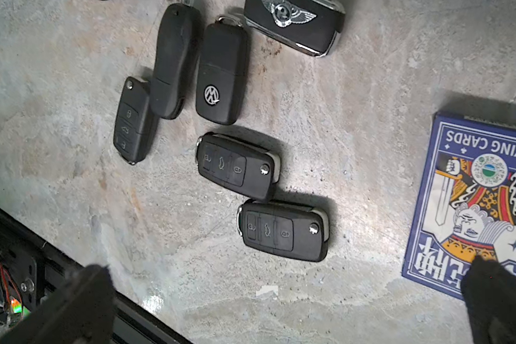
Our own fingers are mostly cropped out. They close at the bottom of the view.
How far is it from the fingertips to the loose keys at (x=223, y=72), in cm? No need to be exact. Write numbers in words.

seventeen centimetres

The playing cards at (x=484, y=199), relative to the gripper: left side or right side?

right

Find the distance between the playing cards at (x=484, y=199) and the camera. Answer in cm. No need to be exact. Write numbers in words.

eighteen centimetres

